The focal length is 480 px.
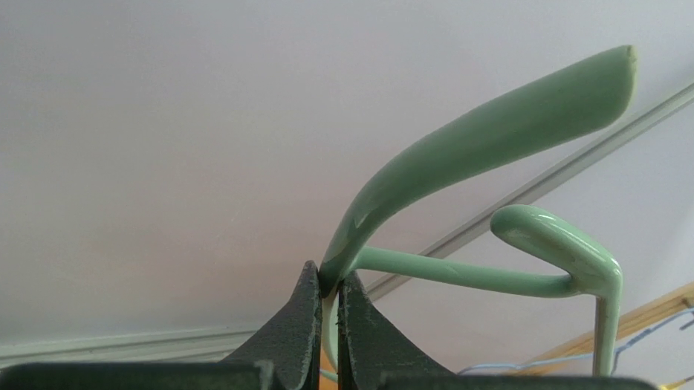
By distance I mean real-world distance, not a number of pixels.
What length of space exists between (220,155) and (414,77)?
20.0cm

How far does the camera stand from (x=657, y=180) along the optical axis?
876 millimetres

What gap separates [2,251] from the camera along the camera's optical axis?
1.310 feet

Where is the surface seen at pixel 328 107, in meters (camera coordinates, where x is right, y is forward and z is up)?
(-0.018, 0.447, 0.080)

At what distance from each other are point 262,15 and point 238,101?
0.253 feet

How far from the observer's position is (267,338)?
8.9 cm

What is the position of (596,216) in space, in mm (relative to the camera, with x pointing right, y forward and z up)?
(469, 913, -41)

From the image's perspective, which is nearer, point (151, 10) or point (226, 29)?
point (151, 10)

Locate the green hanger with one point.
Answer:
[480, 144]

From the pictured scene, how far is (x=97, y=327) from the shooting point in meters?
0.57

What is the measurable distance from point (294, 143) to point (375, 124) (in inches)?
3.58

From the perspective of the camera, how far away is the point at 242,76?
37.3 cm

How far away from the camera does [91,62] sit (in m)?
0.31

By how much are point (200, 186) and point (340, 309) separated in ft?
1.22

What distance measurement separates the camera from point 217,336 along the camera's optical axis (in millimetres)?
765

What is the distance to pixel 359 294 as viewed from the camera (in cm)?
11.8

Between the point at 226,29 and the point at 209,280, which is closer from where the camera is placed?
the point at 226,29

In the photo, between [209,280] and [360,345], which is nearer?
[360,345]
